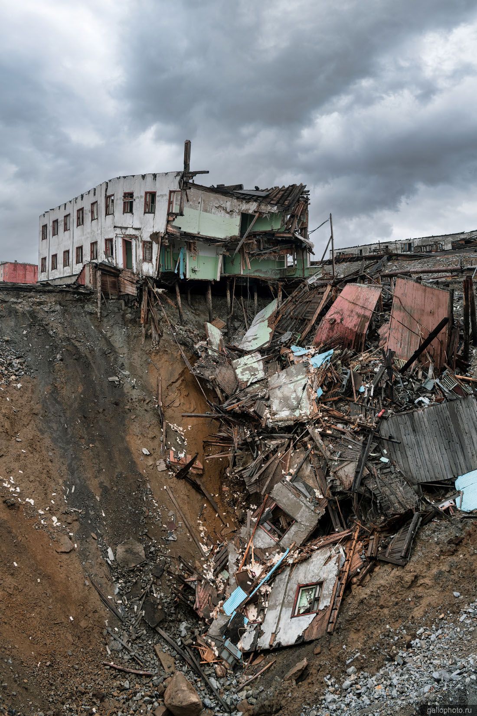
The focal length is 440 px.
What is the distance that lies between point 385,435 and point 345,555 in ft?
13.1

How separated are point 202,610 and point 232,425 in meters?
6.60

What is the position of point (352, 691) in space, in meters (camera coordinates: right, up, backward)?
(2.36, -6.89, -9.17)

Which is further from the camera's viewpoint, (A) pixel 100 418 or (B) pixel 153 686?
(A) pixel 100 418

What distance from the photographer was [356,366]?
1694 centimetres

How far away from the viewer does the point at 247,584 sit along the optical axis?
43.1 feet

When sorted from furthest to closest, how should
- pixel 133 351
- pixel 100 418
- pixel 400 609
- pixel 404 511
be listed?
pixel 133 351 > pixel 100 418 > pixel 404 511 > pixel 400 609

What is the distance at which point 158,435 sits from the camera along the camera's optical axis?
1783 centimetres

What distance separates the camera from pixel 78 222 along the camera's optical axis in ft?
98.3

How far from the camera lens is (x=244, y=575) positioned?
525 inches

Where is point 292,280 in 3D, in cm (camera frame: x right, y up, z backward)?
(342, 494, -2831)

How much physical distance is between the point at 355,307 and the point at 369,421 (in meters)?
6.74

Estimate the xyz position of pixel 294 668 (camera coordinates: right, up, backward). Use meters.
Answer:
(1.34, -7.47, -10.69)

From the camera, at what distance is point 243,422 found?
17375mm

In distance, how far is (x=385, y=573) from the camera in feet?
36.8

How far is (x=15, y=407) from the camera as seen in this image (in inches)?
615

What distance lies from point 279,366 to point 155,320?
21.9 feet

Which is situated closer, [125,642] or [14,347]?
[125,642]

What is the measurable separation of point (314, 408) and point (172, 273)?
40.0ft

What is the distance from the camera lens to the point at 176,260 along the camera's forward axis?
2414 centimetres

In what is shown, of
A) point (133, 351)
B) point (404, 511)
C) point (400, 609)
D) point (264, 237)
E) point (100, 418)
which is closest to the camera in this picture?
point (400, 609)

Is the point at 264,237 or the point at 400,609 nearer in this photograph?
the point at 400,609

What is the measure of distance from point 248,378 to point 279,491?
248 inches
